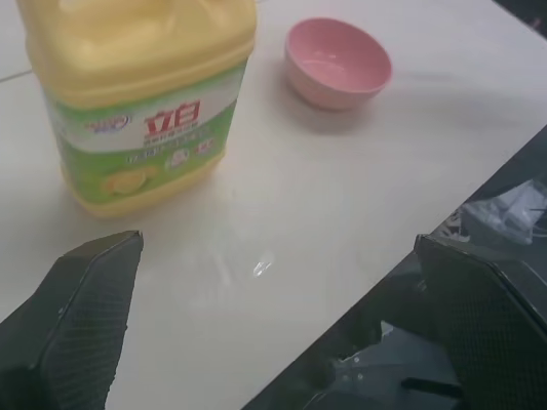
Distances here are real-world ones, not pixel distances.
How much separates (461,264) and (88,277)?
0.071m

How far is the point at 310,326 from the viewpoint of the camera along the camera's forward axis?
1.052ft

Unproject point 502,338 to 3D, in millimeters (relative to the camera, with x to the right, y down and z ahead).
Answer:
(39, 23, 69)

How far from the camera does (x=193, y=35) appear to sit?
9.01 inches

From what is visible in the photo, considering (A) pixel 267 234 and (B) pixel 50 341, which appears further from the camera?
(A) pixel 267 234

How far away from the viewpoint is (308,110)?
43.6 cm

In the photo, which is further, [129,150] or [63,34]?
[129,150]

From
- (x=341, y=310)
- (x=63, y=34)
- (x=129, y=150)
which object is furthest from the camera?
(x=341, y=310)

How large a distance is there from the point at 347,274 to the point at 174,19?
0.238 metres

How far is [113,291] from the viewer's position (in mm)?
77

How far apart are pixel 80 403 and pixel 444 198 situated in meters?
0.411

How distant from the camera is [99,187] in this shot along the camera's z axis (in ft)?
0.894

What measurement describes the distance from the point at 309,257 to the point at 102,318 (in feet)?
0.946

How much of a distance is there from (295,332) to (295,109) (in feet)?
0.763

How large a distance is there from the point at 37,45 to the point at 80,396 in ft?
0.655

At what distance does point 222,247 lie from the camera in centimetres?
33.5

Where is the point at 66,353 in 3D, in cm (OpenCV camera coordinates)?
(-3.1, 2.2, 5.9)

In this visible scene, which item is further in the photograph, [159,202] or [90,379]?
[159,202]

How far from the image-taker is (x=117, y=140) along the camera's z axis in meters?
0.242

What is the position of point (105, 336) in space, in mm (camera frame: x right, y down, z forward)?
(-31, 24, 72)

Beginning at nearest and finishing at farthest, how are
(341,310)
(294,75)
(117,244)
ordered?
(117,244) < (341,310) < (294,75)

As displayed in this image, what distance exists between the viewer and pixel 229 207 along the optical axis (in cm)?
35.4

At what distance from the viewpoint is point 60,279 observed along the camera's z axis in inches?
2.62
